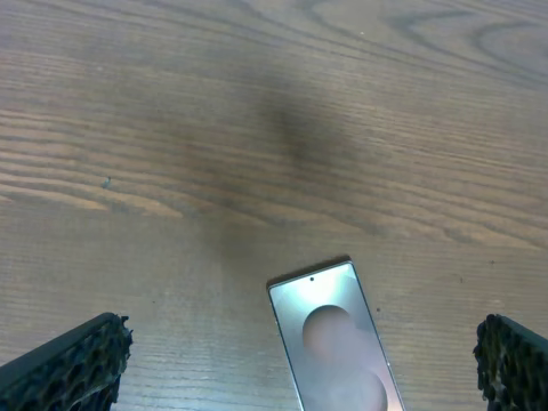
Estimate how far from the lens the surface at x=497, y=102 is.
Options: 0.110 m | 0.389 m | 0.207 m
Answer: 0.389 m
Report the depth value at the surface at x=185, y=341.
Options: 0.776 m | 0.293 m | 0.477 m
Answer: 0.293 m
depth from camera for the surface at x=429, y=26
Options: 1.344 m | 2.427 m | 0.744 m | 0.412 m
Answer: 0.412 m
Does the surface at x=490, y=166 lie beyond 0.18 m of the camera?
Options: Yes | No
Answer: Yes
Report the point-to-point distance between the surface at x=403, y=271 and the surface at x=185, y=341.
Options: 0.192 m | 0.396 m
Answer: 0.192 m
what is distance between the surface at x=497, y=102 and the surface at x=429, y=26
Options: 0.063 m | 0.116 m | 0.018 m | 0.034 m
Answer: 0.116 m
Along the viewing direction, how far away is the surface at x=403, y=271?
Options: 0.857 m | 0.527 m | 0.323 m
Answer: 0.323 m
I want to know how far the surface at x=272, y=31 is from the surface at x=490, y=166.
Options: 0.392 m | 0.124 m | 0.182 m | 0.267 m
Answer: 0.267 m
